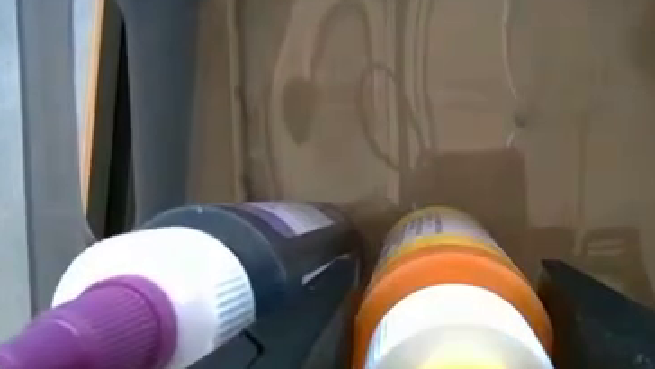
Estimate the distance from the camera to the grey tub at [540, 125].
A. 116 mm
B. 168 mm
B
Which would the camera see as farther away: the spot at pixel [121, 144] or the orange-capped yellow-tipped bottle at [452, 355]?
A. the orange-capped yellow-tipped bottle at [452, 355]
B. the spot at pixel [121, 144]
B
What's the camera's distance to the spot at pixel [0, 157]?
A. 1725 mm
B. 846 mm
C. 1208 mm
C
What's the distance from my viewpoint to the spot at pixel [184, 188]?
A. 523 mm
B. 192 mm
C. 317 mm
B
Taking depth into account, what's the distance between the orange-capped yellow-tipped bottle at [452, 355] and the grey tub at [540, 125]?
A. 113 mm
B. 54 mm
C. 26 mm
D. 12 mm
A
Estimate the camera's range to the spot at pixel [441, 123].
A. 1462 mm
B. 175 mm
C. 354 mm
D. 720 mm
B
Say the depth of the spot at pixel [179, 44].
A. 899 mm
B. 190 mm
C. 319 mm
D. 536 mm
B
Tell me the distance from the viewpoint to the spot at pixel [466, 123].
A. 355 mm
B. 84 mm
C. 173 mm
C
